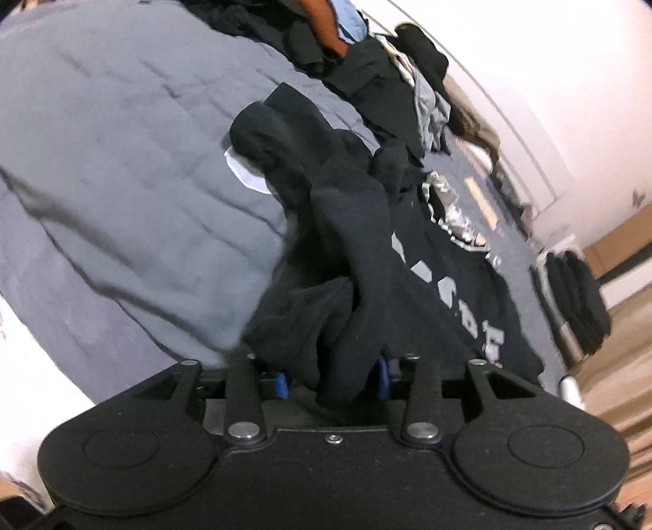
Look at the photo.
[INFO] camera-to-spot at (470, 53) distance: 130.7 cm
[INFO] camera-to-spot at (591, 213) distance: 163.1 cm
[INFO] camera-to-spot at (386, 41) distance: 58.0 cm
